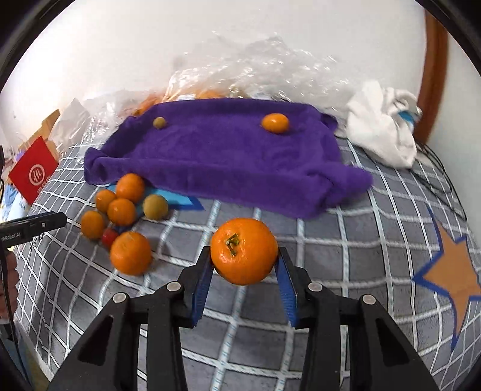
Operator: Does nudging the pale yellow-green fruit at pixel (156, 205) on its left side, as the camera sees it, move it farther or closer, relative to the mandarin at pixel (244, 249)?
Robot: closer
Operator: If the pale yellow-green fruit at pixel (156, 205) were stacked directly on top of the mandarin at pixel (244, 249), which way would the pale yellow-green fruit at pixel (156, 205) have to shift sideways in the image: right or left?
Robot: right
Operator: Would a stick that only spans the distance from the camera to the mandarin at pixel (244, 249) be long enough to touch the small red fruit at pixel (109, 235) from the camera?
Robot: no
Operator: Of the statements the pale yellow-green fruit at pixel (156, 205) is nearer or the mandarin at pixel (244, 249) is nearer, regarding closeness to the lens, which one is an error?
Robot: the pale yellow-green fruit is nearer
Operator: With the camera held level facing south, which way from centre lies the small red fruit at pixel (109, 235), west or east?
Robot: east
